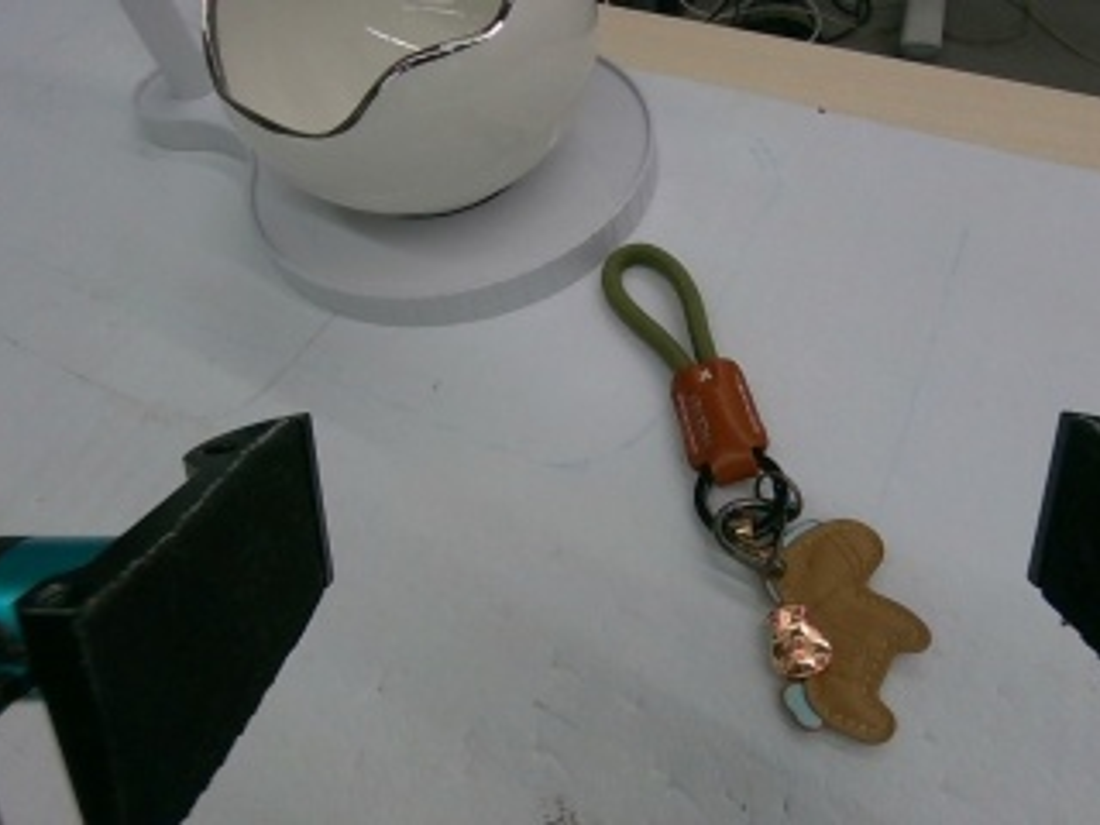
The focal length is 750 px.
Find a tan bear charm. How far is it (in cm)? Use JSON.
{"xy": [843, 627], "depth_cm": 19.6}
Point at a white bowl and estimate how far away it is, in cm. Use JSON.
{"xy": [403, 97], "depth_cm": 21.3}
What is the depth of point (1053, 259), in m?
0.264
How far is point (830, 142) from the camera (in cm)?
30.9
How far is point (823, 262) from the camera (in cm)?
27.2
